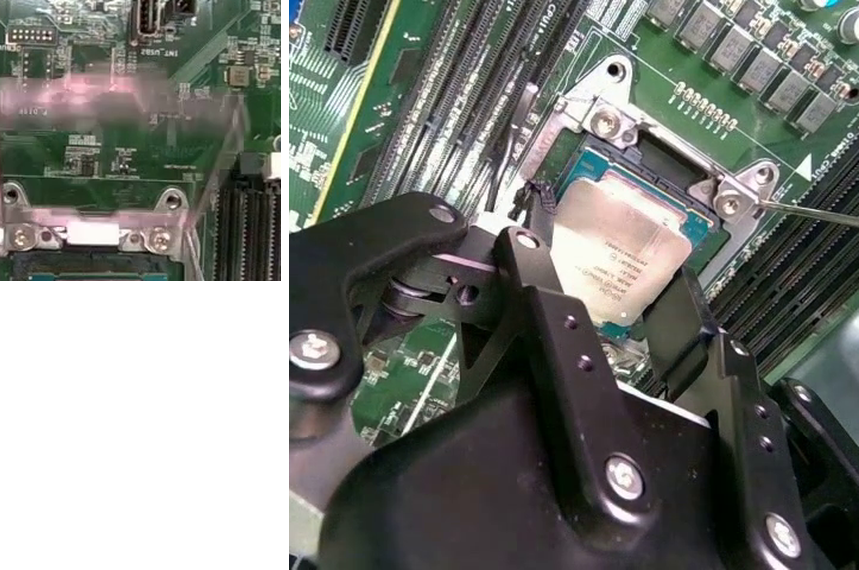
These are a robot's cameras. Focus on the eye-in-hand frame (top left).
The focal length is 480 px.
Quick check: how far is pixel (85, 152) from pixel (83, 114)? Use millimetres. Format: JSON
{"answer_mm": 13}
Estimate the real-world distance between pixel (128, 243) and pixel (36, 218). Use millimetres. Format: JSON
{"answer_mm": 32}
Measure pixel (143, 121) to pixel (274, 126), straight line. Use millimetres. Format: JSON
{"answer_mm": 47}
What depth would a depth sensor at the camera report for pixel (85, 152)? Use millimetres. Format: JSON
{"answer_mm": 163}
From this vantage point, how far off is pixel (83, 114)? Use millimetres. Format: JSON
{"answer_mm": 163}
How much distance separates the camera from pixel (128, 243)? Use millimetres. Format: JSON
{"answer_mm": 162}
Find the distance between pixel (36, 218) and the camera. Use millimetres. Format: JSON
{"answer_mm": 155}
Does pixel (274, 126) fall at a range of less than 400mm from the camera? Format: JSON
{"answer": true}
